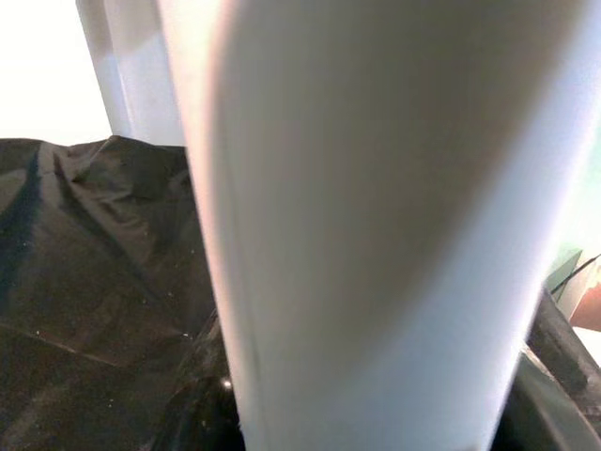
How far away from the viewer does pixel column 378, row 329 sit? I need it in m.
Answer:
0.053
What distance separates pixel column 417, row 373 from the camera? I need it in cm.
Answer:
5.7
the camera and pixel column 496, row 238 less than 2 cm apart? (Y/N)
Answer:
N
